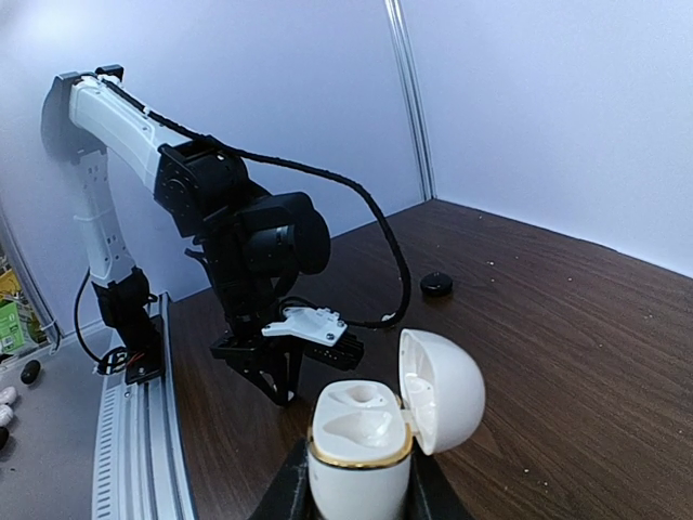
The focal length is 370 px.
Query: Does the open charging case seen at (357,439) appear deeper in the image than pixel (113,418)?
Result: No.
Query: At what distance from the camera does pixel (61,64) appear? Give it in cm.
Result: 50.2
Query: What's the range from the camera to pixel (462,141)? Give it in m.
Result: 0.813
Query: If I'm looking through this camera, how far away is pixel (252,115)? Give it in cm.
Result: 73.3
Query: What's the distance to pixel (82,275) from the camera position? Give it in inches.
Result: 25.3
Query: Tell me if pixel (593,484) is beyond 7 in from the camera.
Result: Yes.
